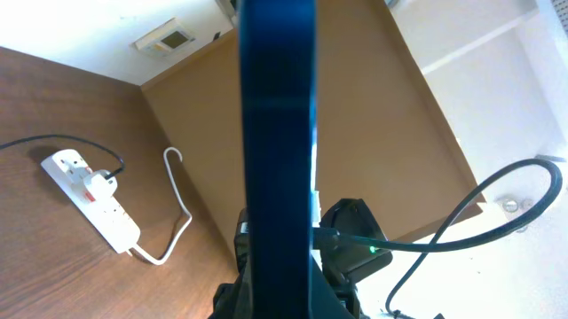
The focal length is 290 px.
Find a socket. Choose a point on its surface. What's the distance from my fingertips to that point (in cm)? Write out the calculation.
Where the fingertips would meet: pixel (281, 261), depth ≈ 9.5 cm
Socket: pixel (66, 167), depth ≈ 47.8 cm
Ahead = object depth − fingertip depth = 47.8 − 9.5 = 38.3 cm
Right of the fingertips ≈ -36.5 cm
Down from the fingertips ≈ -2.2 cm
Total distance = √(ahead² + right² + down²) = √(38.3² + (-36.5)² + (-2.2)²) = 53.0 cm
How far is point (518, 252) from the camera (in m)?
2.06
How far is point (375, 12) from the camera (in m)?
0.82
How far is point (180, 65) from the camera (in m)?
0.94
